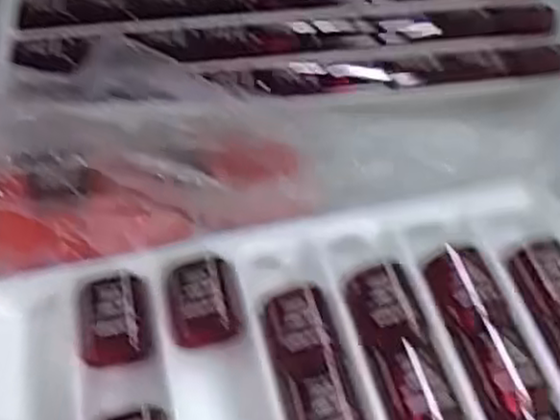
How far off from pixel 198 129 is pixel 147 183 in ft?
0.162

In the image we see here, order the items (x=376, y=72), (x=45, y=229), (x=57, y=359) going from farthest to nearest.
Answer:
(x=376, y=72) → (x=45, y=229) → (x=57, y=359)

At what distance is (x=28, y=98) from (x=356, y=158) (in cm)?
19.0

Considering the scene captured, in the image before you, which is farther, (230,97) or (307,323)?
(230,97)

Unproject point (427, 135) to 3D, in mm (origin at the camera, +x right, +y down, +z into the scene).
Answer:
(83, -42, 429)

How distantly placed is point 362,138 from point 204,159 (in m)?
0.096

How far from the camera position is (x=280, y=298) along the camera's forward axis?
35.1 centimetres

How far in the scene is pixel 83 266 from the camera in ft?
1.186

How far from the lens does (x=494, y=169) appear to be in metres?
0.427

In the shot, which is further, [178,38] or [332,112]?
[178,38]

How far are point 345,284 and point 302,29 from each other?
0.241 metres

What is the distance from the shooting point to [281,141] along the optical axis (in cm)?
45.4

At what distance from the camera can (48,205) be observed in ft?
1.480

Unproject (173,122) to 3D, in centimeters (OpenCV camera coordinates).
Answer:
(-6.6, -5.3, 46.4)

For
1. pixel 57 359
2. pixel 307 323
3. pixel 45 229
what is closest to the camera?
pixel 307 323

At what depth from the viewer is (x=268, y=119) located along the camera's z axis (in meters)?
0.463

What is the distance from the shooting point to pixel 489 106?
0.496m

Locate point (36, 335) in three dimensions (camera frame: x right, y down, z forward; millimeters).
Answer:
(-121, 62, 372)

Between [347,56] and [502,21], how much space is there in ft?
0.360

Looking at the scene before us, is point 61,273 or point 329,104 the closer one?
point 61,273

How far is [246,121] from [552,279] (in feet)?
0.651

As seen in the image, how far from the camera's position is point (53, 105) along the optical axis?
0.430 metres

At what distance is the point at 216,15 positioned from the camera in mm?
526
